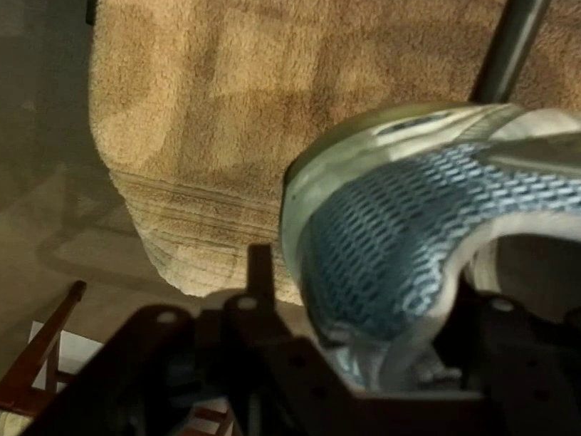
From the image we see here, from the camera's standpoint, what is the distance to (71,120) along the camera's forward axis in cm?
111.2

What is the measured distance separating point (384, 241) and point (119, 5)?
0.864 ft

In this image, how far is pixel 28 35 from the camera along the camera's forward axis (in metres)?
1.02

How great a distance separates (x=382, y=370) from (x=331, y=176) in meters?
0.06

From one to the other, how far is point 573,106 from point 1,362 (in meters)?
1.52

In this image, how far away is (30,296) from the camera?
1.31 meters

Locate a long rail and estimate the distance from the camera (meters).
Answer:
[518,31], 0.194 meters

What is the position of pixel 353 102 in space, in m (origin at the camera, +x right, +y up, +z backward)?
(0.041, 0.076, -0.347)

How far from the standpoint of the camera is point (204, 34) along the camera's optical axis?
1.077 ft

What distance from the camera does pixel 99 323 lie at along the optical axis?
1345 mm

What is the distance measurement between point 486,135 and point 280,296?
271mm

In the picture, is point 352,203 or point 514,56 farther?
point 514,56

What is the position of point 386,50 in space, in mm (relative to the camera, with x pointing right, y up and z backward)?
(60, 105, -334)

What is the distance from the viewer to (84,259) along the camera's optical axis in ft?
4.17

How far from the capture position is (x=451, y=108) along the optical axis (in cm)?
16.7

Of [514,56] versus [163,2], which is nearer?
[514,56]

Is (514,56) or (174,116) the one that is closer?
(514,56)

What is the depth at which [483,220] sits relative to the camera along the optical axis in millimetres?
132
